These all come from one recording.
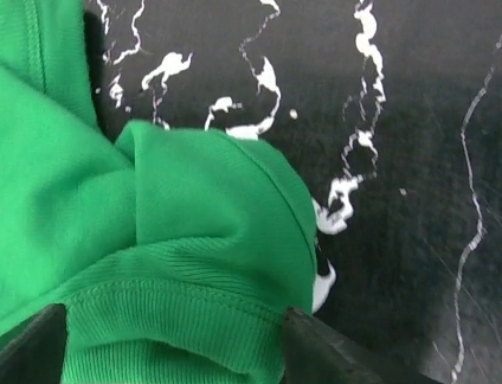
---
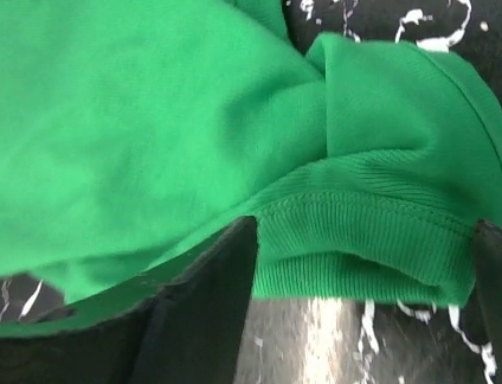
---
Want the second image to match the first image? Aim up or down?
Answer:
Up
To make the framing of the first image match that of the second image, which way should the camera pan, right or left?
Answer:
Left
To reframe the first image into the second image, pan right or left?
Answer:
Left
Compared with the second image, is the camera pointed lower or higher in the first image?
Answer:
Higher
